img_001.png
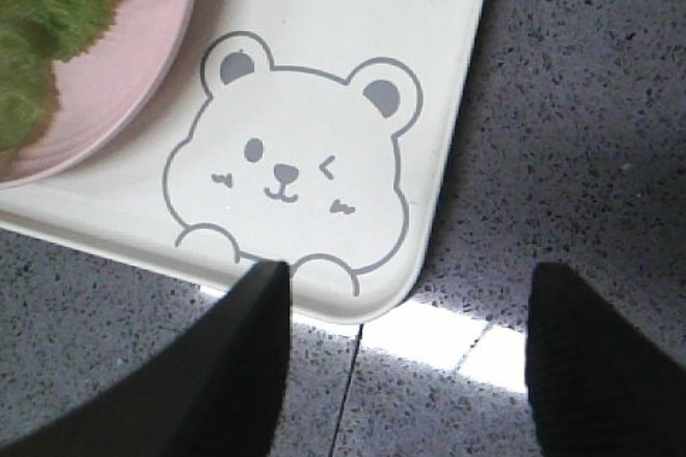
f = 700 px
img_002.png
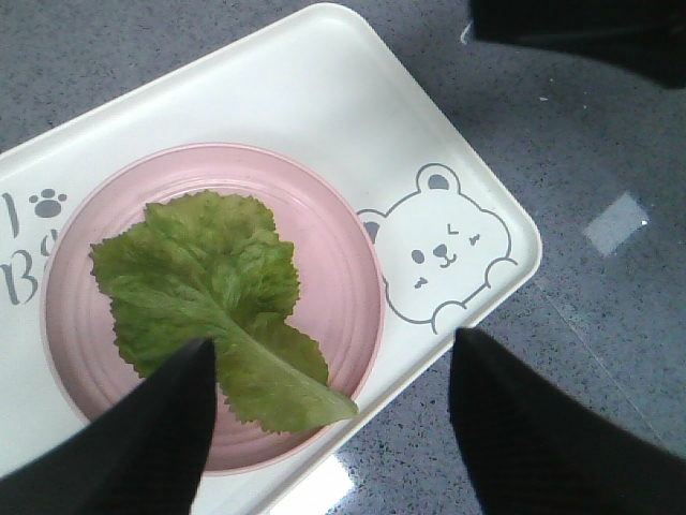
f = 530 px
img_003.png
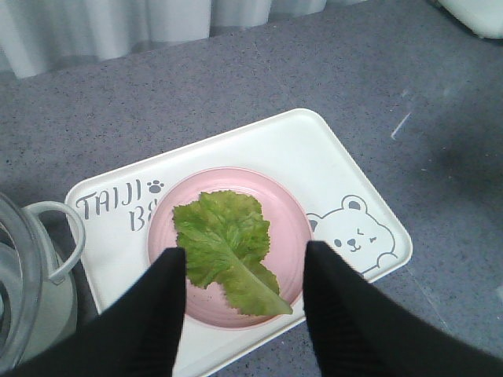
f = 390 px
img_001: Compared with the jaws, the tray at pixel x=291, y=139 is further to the left in the image.
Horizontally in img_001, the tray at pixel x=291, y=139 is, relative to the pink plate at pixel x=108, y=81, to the right.
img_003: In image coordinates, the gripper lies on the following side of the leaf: right.
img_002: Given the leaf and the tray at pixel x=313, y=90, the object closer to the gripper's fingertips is the leaf.
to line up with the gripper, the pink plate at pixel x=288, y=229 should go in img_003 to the left.
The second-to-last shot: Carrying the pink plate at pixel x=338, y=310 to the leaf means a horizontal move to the left in the frame.
